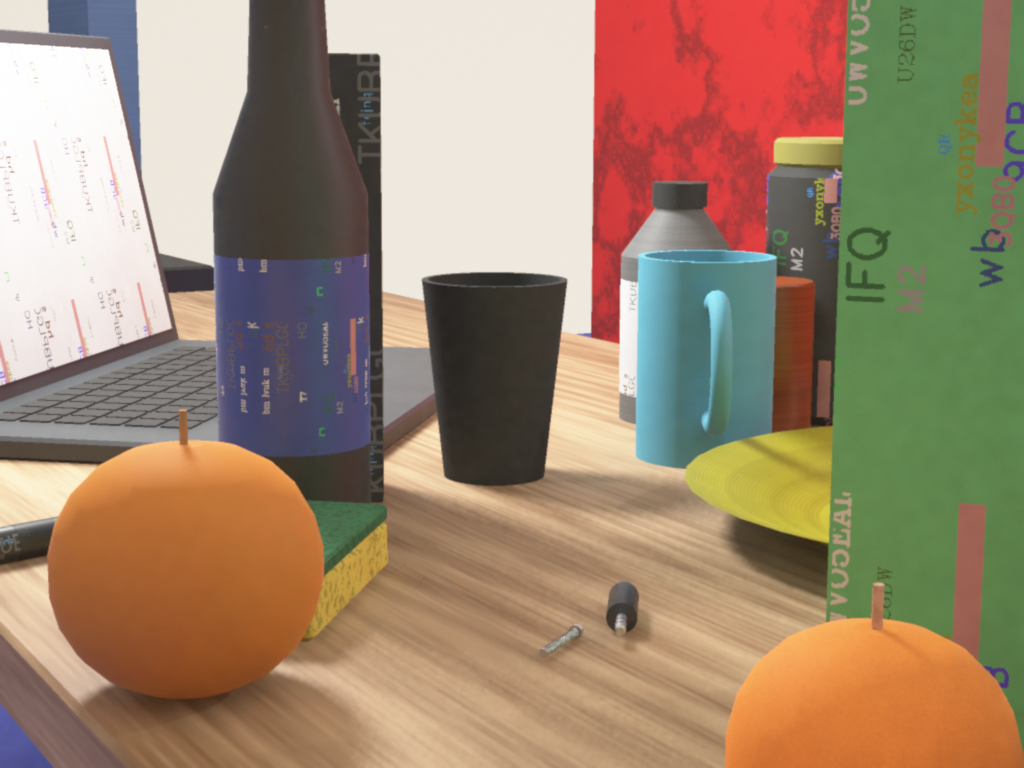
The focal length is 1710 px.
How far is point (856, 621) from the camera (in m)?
0.385
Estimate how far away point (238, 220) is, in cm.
64.2
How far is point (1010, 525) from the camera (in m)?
0.449
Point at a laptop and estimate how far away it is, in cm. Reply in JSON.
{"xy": [102, 276], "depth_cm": 106.8}
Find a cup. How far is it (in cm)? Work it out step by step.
Pixel: (494, 371)
Edges: (433, 379), (555, 379)
Size in the image = 555 - 433 = 122 px
Real size ≈ 5.6 cm
Depth = focal length · real size / size in the image = 1710 · 5.6 / 122 = 78.5 cm
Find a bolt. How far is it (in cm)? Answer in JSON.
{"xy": [562, 640], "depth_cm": 55.1}
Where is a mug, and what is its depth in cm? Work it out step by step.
Pixel: (703, 352)
Edges: (637, 358), (773, 360)
Size in the image = √((773 - 637)² + (360 - 358)²) = 136 px
Real size ≈ 6.5 cm
Depth = focal length · real size / size in the image = 1710 · 6.5 / 136 = 81.7 cm
